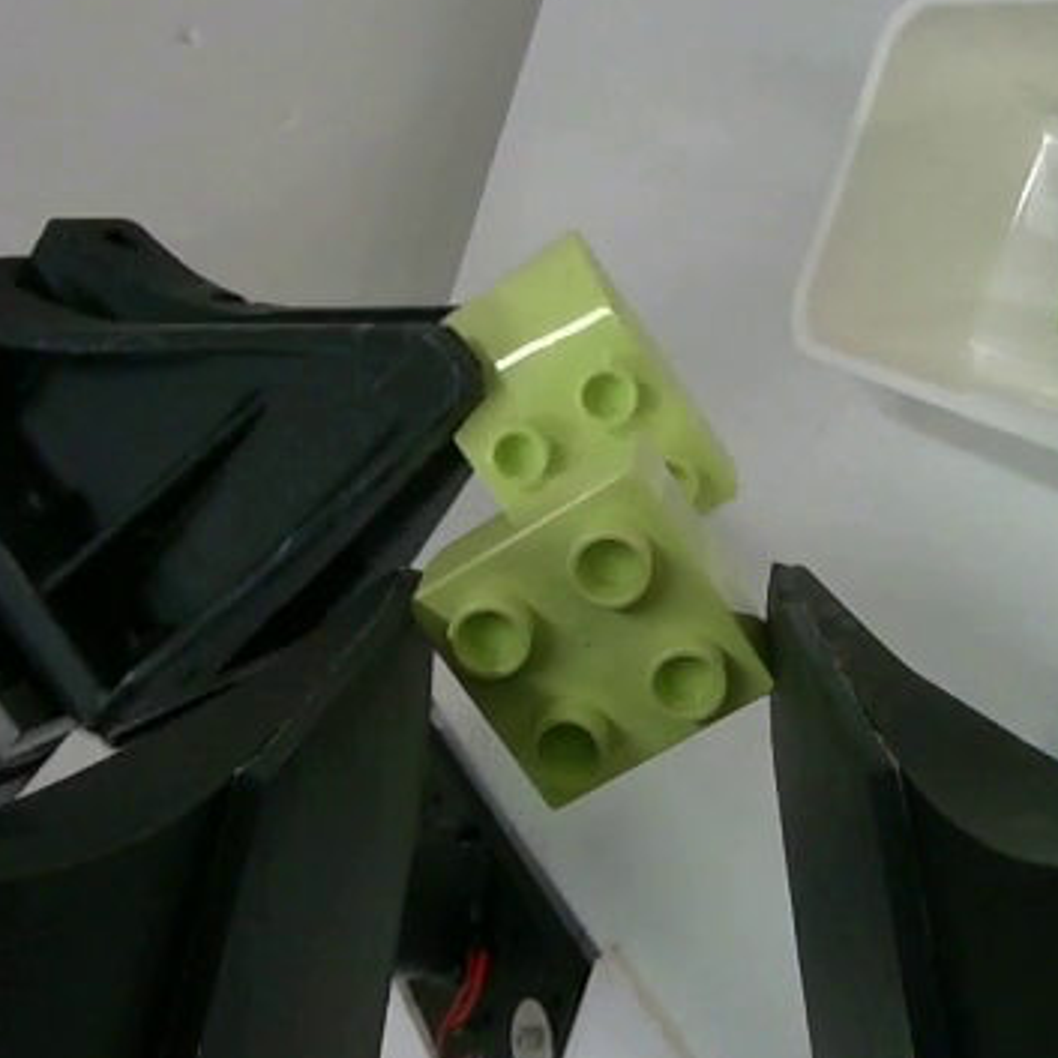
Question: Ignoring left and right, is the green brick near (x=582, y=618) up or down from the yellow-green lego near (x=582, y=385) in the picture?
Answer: Down.

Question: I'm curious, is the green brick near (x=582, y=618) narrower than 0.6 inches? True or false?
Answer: False.

